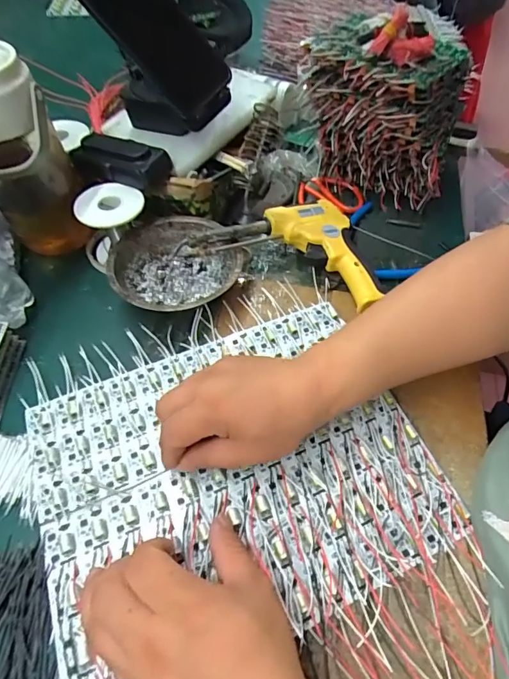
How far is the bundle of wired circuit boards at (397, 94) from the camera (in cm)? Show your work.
Edge pixels: (399, 6), (398, 208)
Real size parallel to the image plane ~ 23.5 cm
Size in pixels = sqrt((399 - 398)**2 + (208 - 6)**2) = 202 px
Focal length ~ 430 px
Distance = focal length * real size / size in pixels = 430 * 23.5 / 202 = 50.0 cm
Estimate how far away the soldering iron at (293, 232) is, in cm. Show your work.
Edge pixels: (185, 238), (379, 299)
Real size parallel to the image plane ~ 21.7 cm
Size in pixels = sqrt((379 - 185)**2 + (299 - 238)**2) = 203 px
Distance = focal length * real size / size in pixels = 430 * 21.7 / 203 = 46.0 cm
